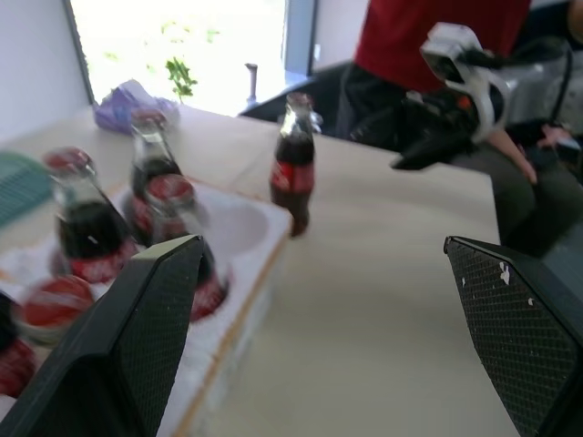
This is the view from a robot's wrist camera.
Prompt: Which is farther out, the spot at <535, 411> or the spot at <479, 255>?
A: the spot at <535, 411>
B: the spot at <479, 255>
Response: B

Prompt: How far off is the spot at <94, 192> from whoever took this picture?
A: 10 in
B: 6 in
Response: A

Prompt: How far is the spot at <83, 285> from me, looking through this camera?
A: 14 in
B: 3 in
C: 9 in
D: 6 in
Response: C

